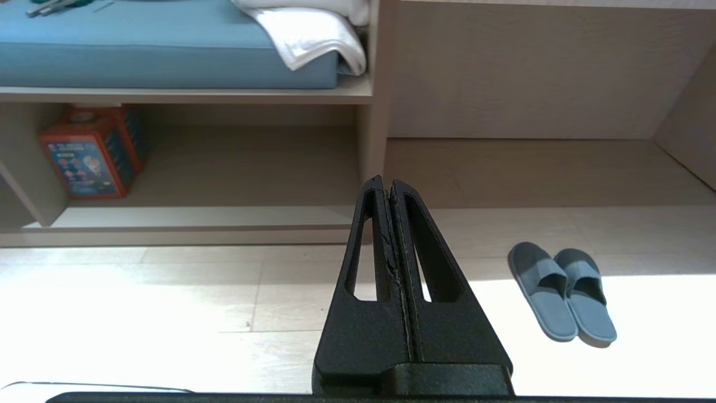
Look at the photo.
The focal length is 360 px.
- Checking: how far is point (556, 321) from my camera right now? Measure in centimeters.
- I'd say 82.3 centimeters.
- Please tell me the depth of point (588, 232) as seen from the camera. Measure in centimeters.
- It's 105.1 centimeters away.
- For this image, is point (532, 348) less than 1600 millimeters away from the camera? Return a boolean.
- true
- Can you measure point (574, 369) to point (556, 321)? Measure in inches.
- 4.2 inches or so.
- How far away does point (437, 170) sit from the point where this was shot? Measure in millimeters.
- Close to 1241 millimeters.
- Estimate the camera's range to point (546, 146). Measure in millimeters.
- 1374 millimeters.
